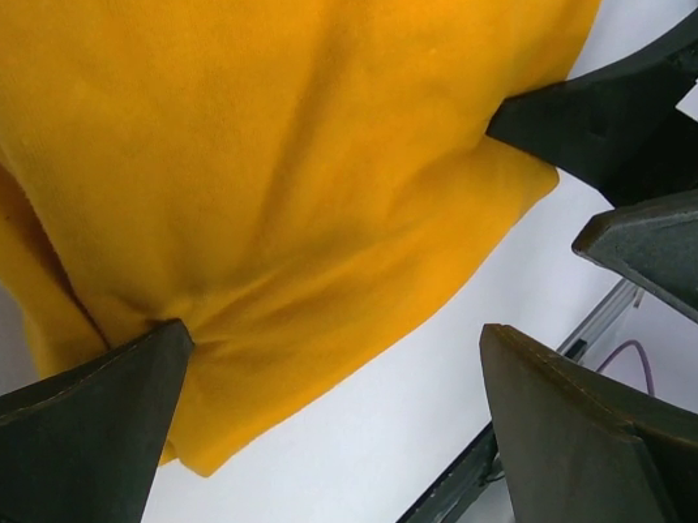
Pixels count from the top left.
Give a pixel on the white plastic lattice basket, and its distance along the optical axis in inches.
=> no white plastic lattice basket visible
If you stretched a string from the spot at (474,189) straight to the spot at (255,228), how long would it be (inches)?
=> approx. 4.4 inches
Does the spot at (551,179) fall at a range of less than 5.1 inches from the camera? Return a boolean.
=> false
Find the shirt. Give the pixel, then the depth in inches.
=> (264,150), 5.4 inches
